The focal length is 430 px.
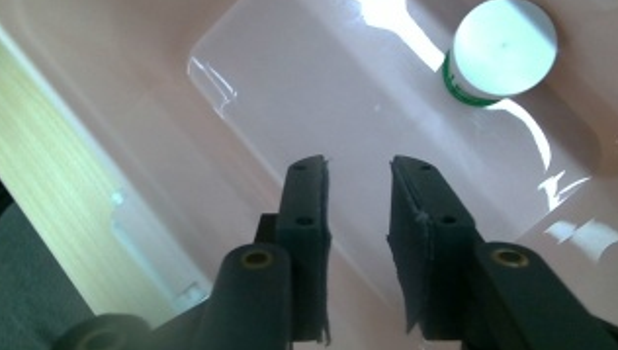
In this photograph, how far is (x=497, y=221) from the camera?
0.735ft

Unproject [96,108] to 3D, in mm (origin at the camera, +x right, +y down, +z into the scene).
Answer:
(-70, -22, 143)

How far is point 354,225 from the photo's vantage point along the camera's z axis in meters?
0.240

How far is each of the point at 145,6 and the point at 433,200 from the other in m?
0.175

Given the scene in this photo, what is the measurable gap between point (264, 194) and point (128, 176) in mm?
122

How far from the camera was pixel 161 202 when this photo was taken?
0.435ft

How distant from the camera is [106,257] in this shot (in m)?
0.274

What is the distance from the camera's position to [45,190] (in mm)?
281

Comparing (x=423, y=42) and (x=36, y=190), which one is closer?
(x=423, y=42)

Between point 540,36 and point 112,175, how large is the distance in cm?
16.6

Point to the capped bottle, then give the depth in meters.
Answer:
(501, 51), 0.169 meters

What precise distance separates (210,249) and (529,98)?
0.590ft

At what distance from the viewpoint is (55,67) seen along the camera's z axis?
14.1cm

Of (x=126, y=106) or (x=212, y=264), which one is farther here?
(x=126, y=106)

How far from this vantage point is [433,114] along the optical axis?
0.748ft

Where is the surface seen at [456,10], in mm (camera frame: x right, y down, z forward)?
(79, -88, 223)

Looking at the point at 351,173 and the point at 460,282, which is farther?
the point at 351,173

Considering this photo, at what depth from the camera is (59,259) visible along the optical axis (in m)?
0.281
